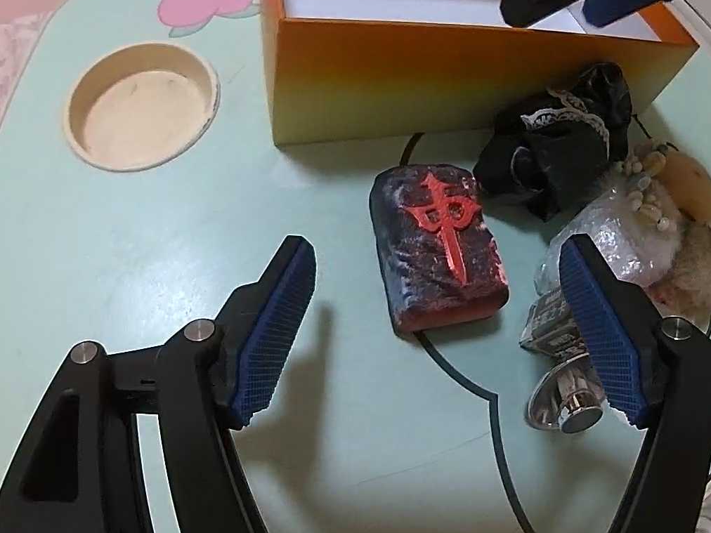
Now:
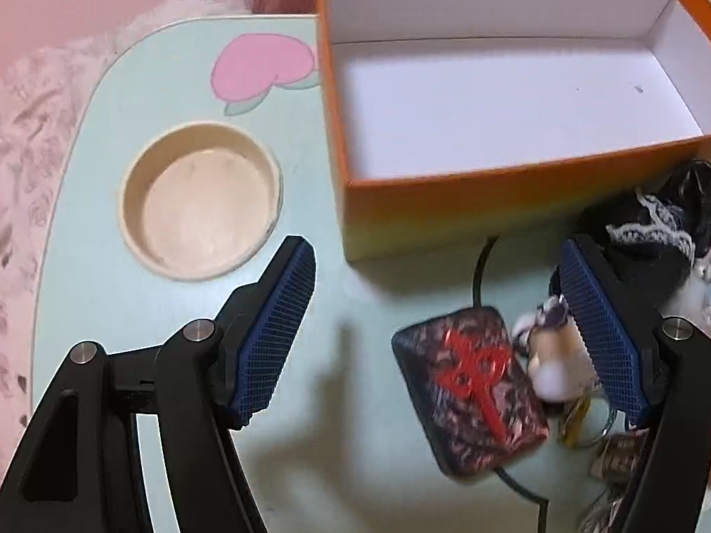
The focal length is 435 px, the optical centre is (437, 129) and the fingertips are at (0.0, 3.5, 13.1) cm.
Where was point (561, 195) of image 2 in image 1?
[478, 91]
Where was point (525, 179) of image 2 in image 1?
[445, 61]
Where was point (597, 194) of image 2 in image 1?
[511, 89]
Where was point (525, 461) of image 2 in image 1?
[479, 341]
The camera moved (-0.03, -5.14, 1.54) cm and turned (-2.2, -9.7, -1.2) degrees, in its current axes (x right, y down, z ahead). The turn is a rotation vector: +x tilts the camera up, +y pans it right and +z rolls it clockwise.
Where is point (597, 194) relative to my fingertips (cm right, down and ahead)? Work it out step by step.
Match in image 1: (511, 89)
Lens distortion: small
Without the rotation = (511, 89) rotated by (2.2, 9.7, 1.2) degrees = (591, 72)
Parallax in y = 72 - 194 = -122 px
Pixels from centre = 72 - 129 = -57 px
Depth = (focal length * move down - pixels from centre * move ahead) / parallax = (435 * (-5.14) - (-57) * 1.54) / (-122) = (-2235.9 - (-87.78)) / (-122) = -2148.12 / (-122) = 17.6 cm
Right of the camera: about 6.8 cm
Down from the camera: about 2.8 cm
Offset = (right, down, depth) - fingertips = (6.8, 2.8, 17.6) - (0.0, 3.5, 13.1) = (6.8, -0.7, 4.5) cm
If I closed now, would that point be between the fingertips? no
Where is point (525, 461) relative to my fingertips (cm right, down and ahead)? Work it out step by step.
Match in image 1: (479, 341)
Lens distortion: too large to triangulate
Depth by eye: about 12.5 cm
Right of the camera: about 3.3 cm
Down from the camera: about 12.4 cm
Offset = (right, down, depth) - fingertips = (3.3, 12.4, 12.5) - (0.0, 3.5, 13.1) = (3.3, 8.9, -0.6) cm
If I closed now, would that point be between the fingertips? no
